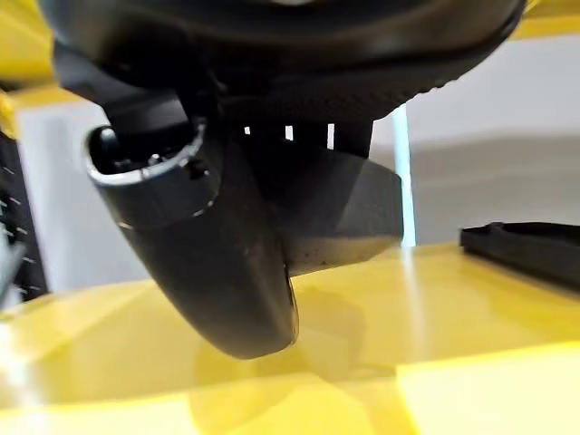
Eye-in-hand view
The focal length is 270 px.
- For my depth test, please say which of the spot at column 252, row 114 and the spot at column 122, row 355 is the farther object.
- The spot at column 122, row 355 is further away.
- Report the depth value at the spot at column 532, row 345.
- That's 16.3 cm.
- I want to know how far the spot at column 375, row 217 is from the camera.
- The depth is 9.5 cm.
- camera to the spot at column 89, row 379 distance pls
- 15.9 cm, roughly.
